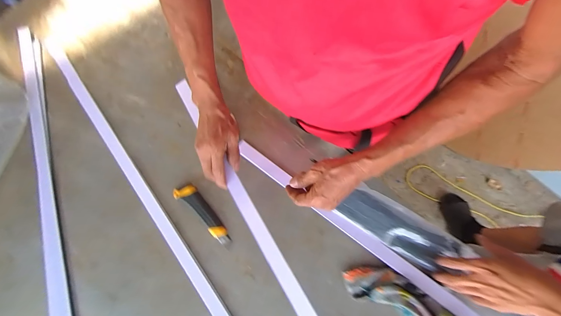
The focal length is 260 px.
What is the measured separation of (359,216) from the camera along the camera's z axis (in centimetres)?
51.7

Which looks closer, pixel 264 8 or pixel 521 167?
pixel 264 8

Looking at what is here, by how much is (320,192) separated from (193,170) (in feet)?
0.981

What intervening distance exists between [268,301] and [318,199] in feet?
0.863

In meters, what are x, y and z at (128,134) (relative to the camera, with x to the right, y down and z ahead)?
(-0.338, -0.052, 0.568)

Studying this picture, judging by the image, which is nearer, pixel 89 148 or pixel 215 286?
pixel 215 286

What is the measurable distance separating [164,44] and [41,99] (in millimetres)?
305

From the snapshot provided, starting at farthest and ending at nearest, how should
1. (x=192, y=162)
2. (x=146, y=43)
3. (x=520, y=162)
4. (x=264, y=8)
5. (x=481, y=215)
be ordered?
(x=481, y=215) > (x=520, y=162) > (x=146, y=43) > (x=192, y=162) > (x=264, y=8)

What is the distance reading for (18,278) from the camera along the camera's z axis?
577 mm

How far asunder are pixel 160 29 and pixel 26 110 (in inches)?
13.75

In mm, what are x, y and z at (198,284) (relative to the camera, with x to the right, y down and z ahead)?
(-158, 244, 497)

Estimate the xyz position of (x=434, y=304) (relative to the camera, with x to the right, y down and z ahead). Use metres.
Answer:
(0.284, 0.269, 0.473)

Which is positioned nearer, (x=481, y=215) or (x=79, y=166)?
(x=79, y=166)

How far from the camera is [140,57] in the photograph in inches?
24.50

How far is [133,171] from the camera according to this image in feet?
1.790

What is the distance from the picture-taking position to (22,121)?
0.572m

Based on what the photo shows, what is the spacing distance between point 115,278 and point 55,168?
0.887 ft

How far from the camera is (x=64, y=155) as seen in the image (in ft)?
1.858

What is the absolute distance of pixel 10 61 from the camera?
1.968ft

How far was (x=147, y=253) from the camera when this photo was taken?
55.5 cm

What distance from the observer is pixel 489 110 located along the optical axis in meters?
0.307

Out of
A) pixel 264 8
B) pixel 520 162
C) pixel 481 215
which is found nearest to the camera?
pixel 264 8

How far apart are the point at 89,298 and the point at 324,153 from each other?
56.4 cm
